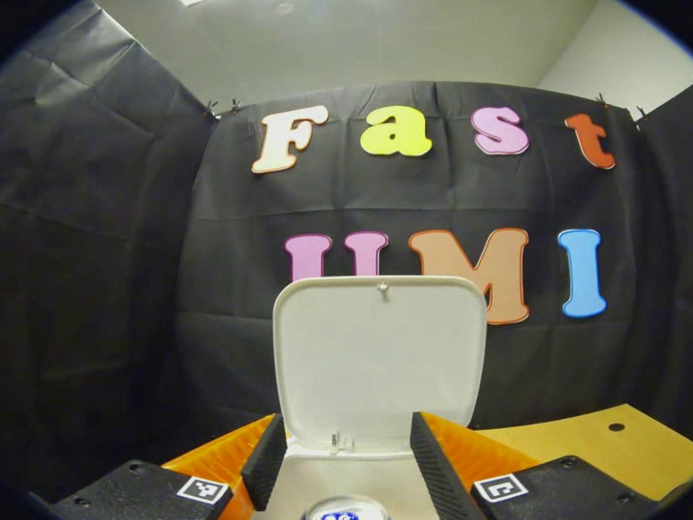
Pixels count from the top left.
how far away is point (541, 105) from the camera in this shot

73.1cm

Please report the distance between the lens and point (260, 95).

184.1cm

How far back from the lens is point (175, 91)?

70.0cm

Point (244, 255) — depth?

89.1cm

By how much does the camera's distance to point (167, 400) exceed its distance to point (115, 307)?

17.4cm

